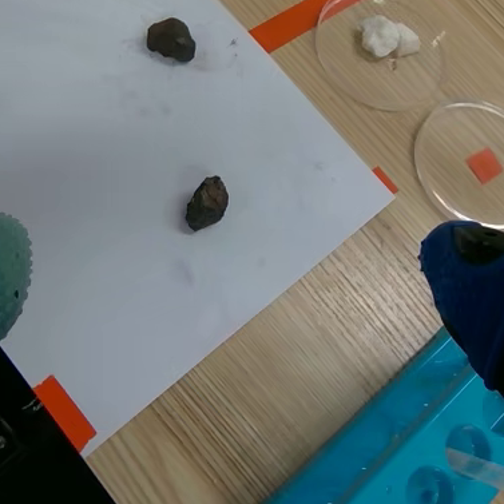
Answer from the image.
The width across the rock at (207, 205) works out to 18 mm.
The estimate for the length of the rock at (207, 205) is 29 mm.
The camera sees the white slab at a depth of 283 mm.
The z-distance from the camera to the rock at (207, 205) is 266 mm.
